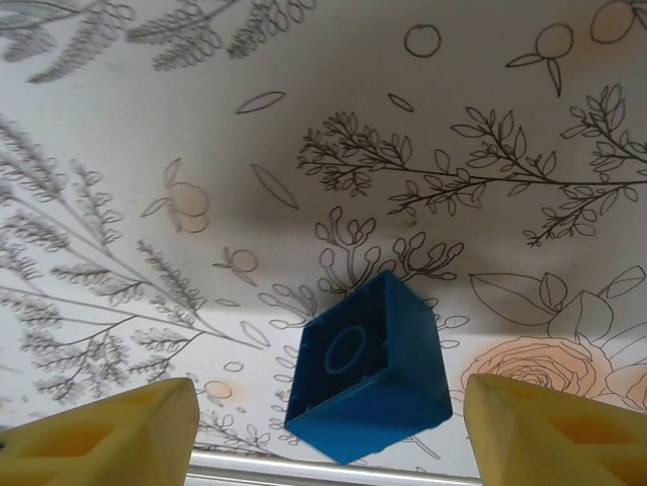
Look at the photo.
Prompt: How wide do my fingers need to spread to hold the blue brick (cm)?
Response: 3.8 cm

